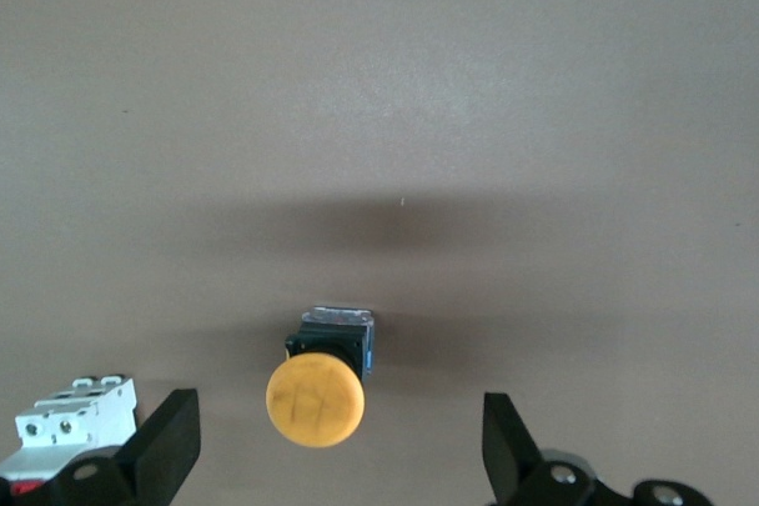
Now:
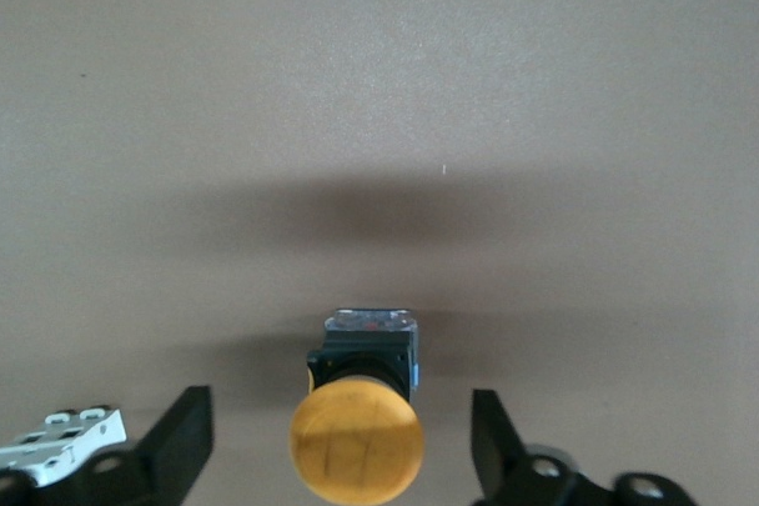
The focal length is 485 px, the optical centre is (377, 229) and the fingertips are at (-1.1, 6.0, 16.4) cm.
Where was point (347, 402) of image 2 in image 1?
[310, 368]
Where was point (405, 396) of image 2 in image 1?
[355, 370]
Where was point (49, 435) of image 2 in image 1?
[77, 394]
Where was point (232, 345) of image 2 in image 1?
[228, 331]
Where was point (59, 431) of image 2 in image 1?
[84, 391]
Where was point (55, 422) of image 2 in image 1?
[80, 386]
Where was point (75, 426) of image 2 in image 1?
[98, 388]
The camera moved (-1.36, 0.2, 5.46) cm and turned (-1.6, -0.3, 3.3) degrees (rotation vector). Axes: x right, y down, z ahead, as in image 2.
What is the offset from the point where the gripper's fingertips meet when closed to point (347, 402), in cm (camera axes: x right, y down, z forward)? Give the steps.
In image 1: (310, 368)
Lens distortion: small
With the camera's turn undone = (310, 368) rotated by (1.6, 0.3, -3.3) degrees = (321, 357)
Shift in y = 357 - 402 = -45 px
Pixels from centre = 357 - 229 = 128 px
Depth = (focal length * move down - pixels from centre * move ahead) / shift = (485 * 0.2 - 128 * 5.46) / (-45) = (97 - 698.88) / (-45) = -601.88 / (-45) = 13.4 cm
Right of the camera = (x - centre x) * depth / focal length = (347 - 377) * 13.4 / 485 = -0.8 cm
Down from the camera = (y - centre y) * depth / focal length = (402 - 229) * 13.4 / 485 = 4.8 cm
Offset = (right, down, depth) - fingertips = (-0.8, 4.8, 13.4) - (-1.1, 6.0, 16.4) = (0.3, -1.2, -3.0) cm
Between the fingers? maybe
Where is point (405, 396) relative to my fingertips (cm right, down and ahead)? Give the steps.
In image 1: (355, 370)
Lens distortion: small
With the camera's turn undone = (355, 370) rotated by (1.6, 0.3, -3.3) degrees = (365, 356)
Shift in x = 365 - 405 = -40 px
Pixels from centre = 365 - 377 = -12 px
Depth = (focal length * move right - pixels from centre * move ahead) / shift = (485 * (-1.36) - (-12) * 5.46) / (-40) = (-659.6 - (-65.52)) / (-40) = -594.08 / (-40) = 14.9 cm
Right of the camera = (x - centre x) * depth / focal length = (405 - 377) * 14.9 / 485 = 0.9 cm
Down from the camera = (y - centre y) * depth / focal length = (396 - 229) * 14.9 / 485 = 5.1 cm
Offset = (right, down, depth) - fingertips = (0.9, 5.1, 14.9) - (-1.1, 6.0, 16.4) = (2.0, -0.9, -1.5) cm
Between the fingers? yes
